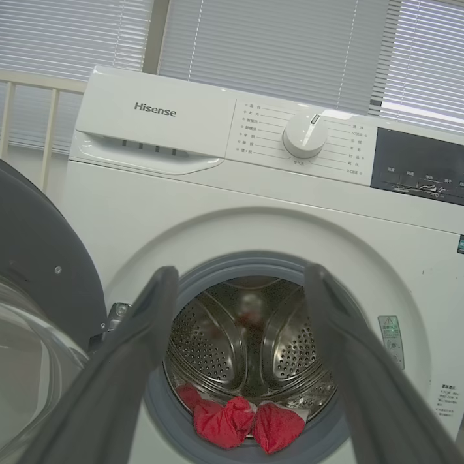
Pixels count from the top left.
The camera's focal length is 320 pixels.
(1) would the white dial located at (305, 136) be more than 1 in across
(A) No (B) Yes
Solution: B
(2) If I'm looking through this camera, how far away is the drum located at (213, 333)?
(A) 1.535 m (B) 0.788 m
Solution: B
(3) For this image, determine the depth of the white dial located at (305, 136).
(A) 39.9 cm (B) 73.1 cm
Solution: A
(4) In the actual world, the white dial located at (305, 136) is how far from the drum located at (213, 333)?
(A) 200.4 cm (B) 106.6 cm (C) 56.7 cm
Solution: C
